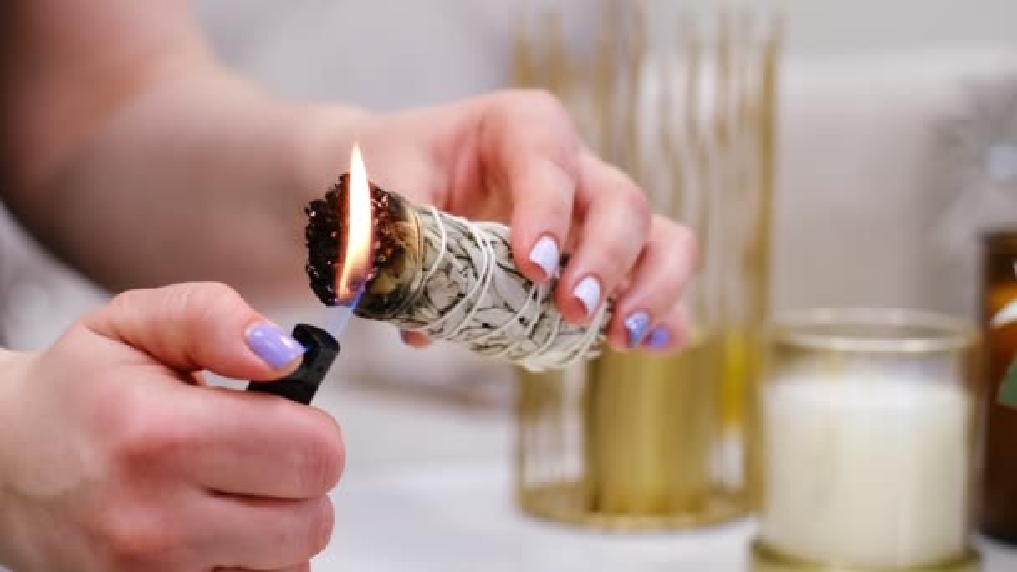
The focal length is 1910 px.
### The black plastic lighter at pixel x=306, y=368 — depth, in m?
0.513 meters

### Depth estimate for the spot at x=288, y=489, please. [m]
0.526 meters

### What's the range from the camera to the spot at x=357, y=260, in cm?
51.2 centimeters

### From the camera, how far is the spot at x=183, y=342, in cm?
52.3 centimeters

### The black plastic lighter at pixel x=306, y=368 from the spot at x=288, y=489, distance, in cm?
3.7 centimeters

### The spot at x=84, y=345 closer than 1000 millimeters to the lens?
yes

